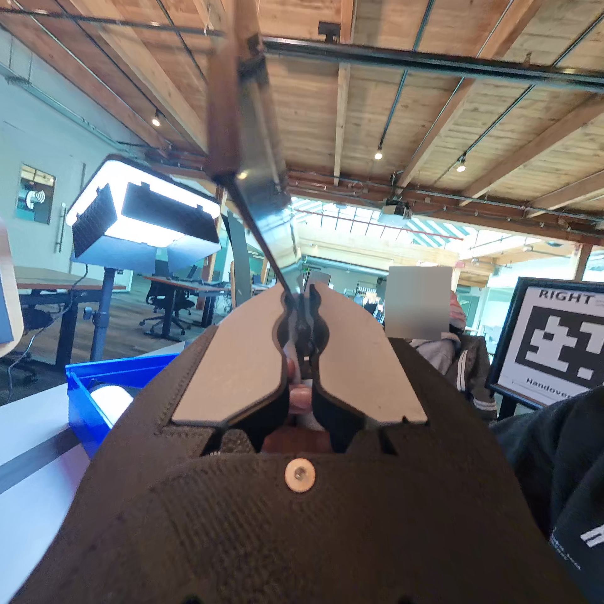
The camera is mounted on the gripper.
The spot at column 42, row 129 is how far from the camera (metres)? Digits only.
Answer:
3.76
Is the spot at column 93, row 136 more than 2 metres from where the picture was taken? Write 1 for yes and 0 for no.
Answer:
1
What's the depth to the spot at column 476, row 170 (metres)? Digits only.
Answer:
4.06
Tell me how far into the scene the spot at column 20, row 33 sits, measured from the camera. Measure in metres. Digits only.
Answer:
2.97
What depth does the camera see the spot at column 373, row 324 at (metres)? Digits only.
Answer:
0.10
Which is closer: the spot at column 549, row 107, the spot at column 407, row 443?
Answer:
spot at column 407, row 443
